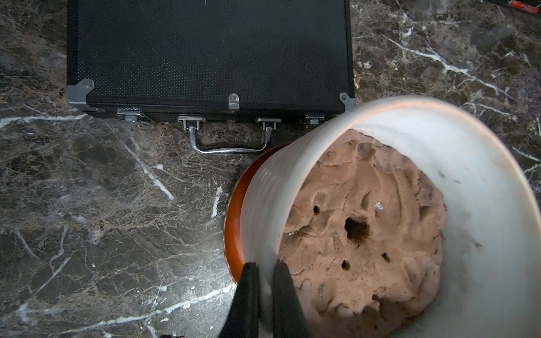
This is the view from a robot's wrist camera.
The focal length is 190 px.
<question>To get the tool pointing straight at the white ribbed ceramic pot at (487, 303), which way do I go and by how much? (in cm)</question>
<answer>14.8 cm right and 4.7 cm down should do it.</answer>
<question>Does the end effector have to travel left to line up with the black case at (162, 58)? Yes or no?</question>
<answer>Yes.</answer>
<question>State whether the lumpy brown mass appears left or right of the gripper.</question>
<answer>Right, I think.</answer>
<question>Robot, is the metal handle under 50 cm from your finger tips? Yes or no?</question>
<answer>Yes.</answer>
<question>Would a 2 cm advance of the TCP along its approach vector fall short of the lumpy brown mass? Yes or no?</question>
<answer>Yes.</answer>
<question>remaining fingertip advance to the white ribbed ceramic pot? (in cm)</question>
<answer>About 1.1 cm along the axis.</answer>
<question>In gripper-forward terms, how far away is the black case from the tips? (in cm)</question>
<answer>14.8 cm more.</answer>
